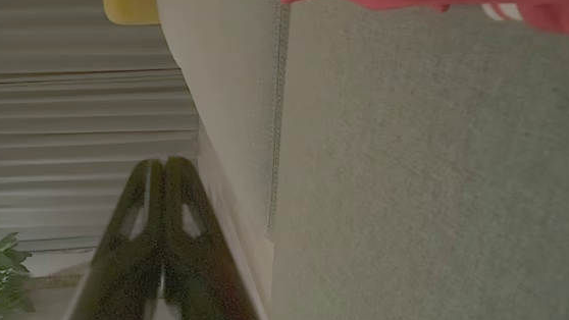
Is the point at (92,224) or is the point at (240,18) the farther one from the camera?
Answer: The point at (92,224).
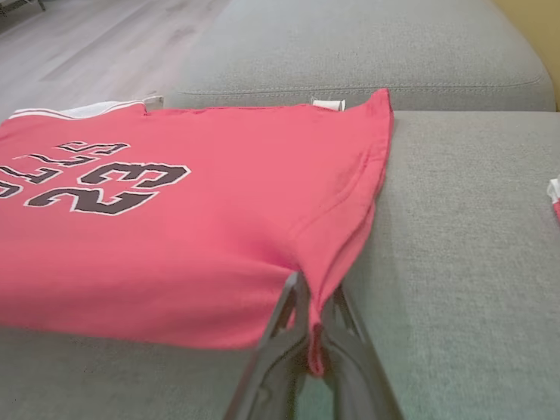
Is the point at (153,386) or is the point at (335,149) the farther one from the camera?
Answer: The point at (335,149).
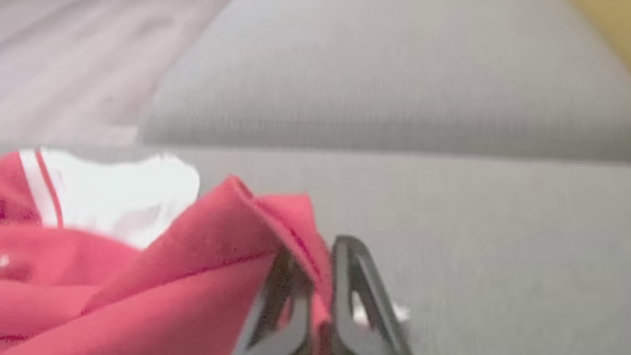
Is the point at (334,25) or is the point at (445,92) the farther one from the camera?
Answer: The point at (334,25).
